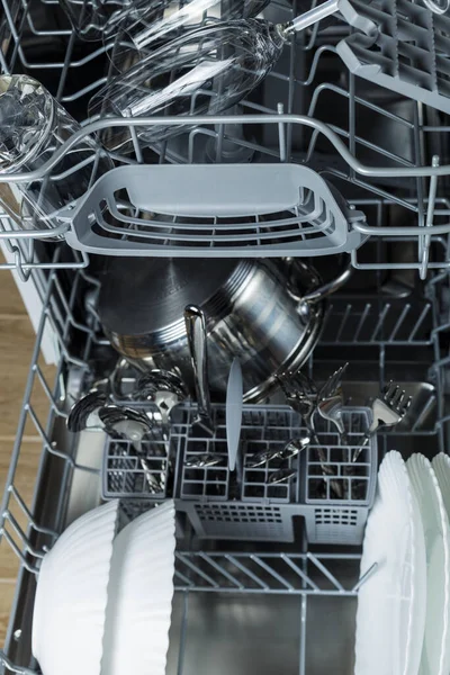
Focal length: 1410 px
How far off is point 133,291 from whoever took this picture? 118.7 centimetres.
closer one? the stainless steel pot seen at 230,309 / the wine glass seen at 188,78 The wine glass.
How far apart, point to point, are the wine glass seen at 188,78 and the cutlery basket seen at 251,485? 34.3 centimetres.
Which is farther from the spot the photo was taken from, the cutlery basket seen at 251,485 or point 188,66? The cutlery basket seen at 251,485.
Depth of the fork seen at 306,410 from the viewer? 114.0 centimetres.
